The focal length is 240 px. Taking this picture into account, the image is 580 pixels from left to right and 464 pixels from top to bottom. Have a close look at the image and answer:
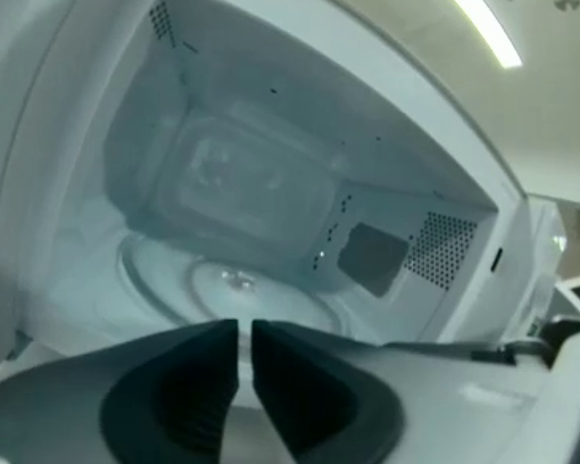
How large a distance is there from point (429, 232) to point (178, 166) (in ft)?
1.094

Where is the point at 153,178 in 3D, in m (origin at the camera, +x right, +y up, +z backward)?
(-0.194, 0.075, -0.298)

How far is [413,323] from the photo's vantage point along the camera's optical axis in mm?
225

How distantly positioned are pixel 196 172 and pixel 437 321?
1.133 feet

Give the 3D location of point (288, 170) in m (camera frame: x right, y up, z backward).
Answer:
(-0.001, 0.096, -0.370)

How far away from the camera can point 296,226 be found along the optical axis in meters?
0.407

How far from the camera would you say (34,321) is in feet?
0.286

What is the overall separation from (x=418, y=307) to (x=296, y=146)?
258mm

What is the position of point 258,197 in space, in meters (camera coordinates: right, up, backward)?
(-0.049, 0.054, -0.371)

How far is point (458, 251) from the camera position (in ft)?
0.689

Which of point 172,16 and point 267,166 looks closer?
point 172,16

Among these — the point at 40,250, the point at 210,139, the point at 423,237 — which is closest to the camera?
the point at 40,250

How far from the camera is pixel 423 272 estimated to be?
0.236 m

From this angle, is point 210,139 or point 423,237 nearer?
point 423,237

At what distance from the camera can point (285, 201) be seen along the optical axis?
15.21 inches

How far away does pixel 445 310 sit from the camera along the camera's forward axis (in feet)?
0.662

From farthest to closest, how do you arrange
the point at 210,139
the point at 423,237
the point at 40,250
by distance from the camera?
the point at 210,139 → the point at 423,237 → the point at 40,250

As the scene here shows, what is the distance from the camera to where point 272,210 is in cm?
38.5

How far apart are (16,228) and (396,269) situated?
12.50 inches

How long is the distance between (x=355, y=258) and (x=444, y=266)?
12.5cm

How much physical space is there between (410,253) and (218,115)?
0.985 feet

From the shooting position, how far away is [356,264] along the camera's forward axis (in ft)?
1.062

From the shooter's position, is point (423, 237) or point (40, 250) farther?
point (423, 237)
